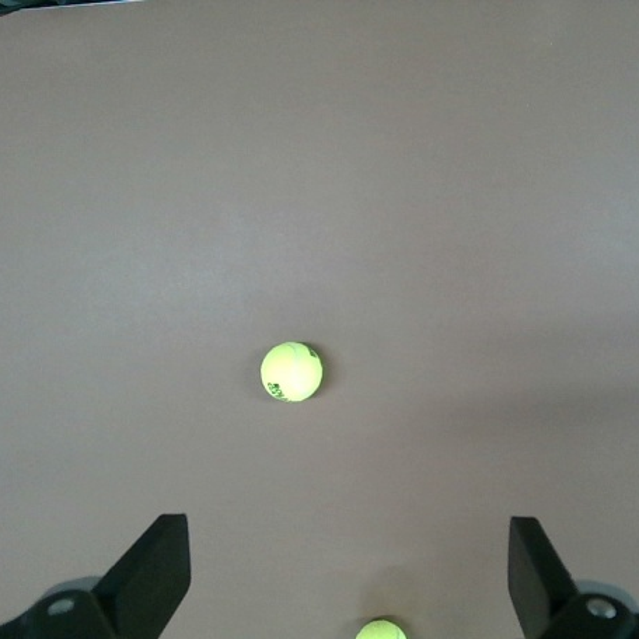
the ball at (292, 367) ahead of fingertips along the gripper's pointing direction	432 mm
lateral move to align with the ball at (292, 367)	90 mm to the left
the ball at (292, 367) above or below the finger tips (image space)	above
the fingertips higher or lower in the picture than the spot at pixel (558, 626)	higher
